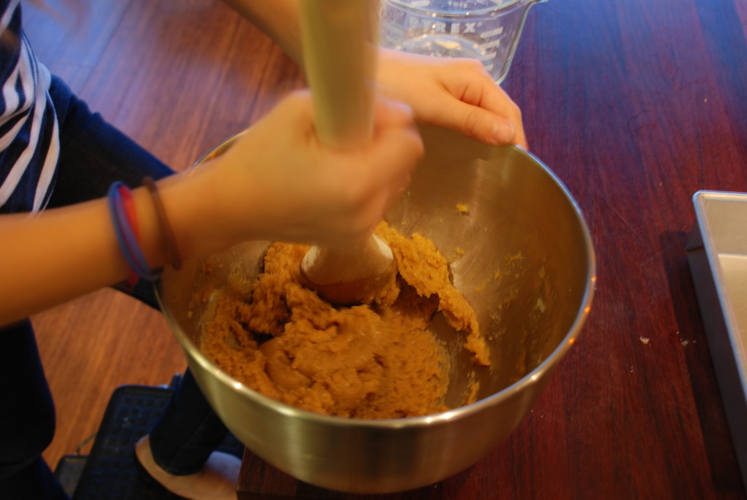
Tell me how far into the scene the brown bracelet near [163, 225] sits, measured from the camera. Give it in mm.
404
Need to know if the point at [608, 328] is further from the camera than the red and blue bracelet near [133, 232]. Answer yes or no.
yes
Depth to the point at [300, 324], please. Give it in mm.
537
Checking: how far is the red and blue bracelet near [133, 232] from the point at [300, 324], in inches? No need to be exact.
6
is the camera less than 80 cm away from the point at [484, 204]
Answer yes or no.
yes
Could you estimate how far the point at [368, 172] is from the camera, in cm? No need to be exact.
41
